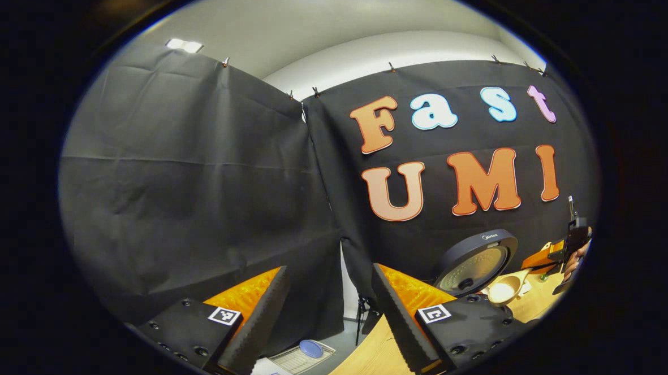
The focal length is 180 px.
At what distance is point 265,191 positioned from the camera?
67.5cm

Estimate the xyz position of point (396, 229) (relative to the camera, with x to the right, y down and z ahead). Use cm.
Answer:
(35.1, 26.4, 94.0)

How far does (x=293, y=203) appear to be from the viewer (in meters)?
0.83

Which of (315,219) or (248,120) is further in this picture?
(315,219)

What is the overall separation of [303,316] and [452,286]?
78.5 centimetres

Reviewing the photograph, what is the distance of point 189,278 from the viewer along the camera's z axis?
28.3 cm

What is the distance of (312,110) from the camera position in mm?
1220

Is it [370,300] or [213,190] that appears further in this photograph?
[370,300]

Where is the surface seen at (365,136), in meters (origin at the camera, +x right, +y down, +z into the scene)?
(0.188, -0.339, 1.019)

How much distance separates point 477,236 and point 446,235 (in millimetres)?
576

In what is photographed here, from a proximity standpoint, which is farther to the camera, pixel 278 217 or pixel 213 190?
pixel 278 217

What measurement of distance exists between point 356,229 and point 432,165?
2.098ft

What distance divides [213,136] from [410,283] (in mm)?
655

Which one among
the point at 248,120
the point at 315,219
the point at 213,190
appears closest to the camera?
the point at 213,190

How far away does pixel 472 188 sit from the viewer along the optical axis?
65.9cm

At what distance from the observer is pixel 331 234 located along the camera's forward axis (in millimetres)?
1023

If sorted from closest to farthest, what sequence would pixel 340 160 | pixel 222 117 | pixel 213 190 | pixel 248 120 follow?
1. pixel 213 190
2. pixel 222 117
3. pixel 248 120
4. pixel 340 160

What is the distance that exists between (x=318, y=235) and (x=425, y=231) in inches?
22.38

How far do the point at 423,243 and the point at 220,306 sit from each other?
973 mm

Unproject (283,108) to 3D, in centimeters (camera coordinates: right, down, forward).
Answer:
(-30.8, -55.3, 98.3)

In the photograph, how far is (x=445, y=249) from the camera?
74.9 centimetres

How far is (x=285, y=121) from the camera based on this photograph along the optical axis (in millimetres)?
982

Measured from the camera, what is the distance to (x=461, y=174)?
695 mm
